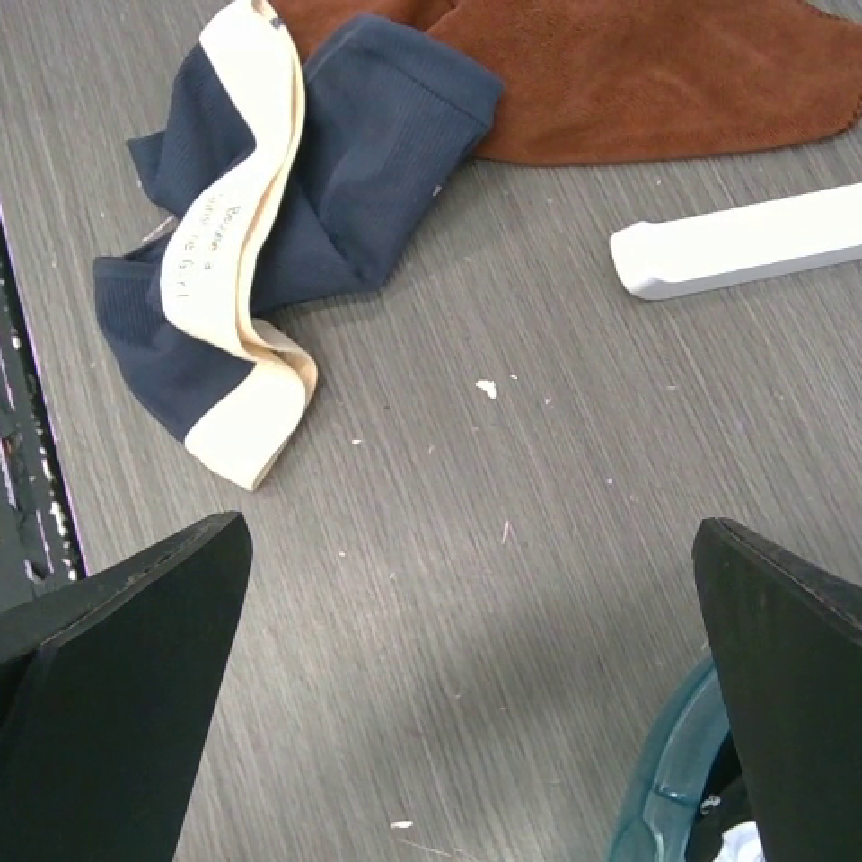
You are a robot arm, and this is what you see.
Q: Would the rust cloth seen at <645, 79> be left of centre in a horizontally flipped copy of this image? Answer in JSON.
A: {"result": "yes"}
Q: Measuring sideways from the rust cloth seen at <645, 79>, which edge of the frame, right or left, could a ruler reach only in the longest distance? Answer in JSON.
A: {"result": "left"}
